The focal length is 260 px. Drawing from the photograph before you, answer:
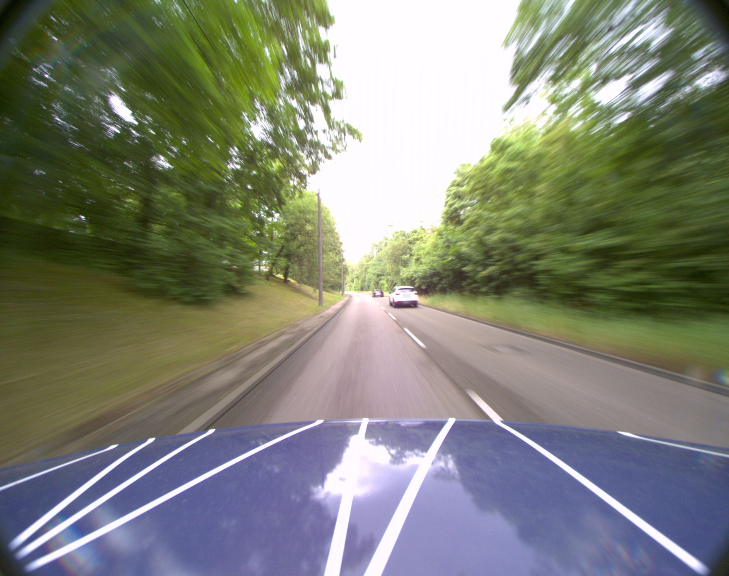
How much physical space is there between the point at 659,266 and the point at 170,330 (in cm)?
1149

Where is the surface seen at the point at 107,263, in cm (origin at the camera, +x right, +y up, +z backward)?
(-774, 80, -768)

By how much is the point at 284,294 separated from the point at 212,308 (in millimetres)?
9876

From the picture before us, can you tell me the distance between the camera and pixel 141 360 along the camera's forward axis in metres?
4.90

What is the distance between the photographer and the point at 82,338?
4799 mm

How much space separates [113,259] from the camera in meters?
8.21

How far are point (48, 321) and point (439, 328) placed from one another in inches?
412

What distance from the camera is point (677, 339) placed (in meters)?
4.52

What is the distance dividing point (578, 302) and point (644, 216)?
3.09 m

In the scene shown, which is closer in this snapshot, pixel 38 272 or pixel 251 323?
pixel 38 272

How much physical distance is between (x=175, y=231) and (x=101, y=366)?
6331 mm

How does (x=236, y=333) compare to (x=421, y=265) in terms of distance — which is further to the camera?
(x=421, y=265)

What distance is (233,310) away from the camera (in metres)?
10.2

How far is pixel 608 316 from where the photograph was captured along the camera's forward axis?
21.7 ft

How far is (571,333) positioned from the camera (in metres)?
6.51

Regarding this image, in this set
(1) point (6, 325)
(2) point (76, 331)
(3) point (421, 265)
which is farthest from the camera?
(3) point (421, 265)

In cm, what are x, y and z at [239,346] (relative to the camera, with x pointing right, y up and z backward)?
(-334, -147, -678)

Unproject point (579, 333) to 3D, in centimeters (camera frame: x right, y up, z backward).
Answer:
(516, -104, -619)

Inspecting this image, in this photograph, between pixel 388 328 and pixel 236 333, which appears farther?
pixel 388 328

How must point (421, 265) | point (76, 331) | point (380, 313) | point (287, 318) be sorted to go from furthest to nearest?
point (421, 265) → point (380, 313) → point (287, 318) → point (76, 331)

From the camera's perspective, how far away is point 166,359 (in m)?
5.12

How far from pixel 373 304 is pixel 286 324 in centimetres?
1521

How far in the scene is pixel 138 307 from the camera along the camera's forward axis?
6.69m
